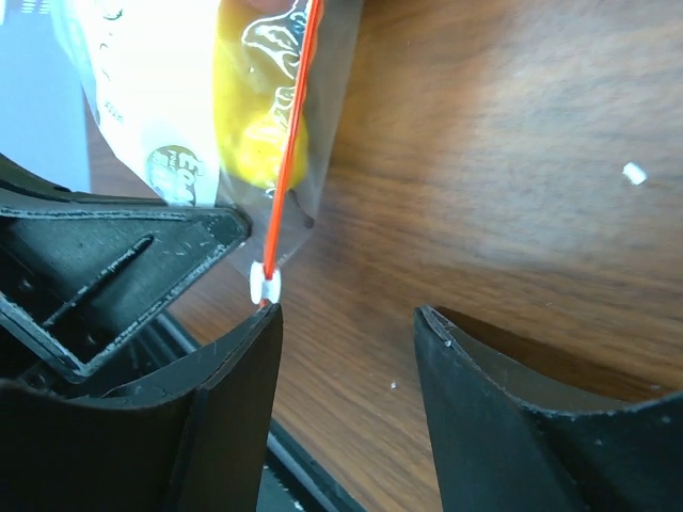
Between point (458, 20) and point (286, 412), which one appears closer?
point (458, 20)

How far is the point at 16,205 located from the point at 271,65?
10.1 centimetres

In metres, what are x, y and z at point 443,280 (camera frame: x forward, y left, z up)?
(0.144, -0.032, -0.006)

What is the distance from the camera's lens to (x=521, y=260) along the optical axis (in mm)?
122

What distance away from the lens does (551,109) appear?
11.0cm

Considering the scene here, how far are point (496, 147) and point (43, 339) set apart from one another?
16.8cm

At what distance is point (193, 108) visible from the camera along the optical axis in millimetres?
141

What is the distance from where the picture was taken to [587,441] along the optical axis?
46mm

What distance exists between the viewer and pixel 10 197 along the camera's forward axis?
148mm

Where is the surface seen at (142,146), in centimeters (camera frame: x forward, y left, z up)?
(15.0, 7.5, 4.2)

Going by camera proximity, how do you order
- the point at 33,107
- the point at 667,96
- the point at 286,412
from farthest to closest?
1. the point at 33,107
2. the point at 286,412
3. the point at 667,96

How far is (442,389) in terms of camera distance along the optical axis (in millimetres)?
104

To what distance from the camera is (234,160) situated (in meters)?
0.149

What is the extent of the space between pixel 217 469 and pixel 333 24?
145mm

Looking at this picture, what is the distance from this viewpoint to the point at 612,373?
10.7 centimetres

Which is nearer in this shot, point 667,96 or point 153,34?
point 667,96

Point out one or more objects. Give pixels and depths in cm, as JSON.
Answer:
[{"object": "white slider", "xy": [264, 283], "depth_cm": 15.9}]

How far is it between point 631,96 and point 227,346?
11.2 cm
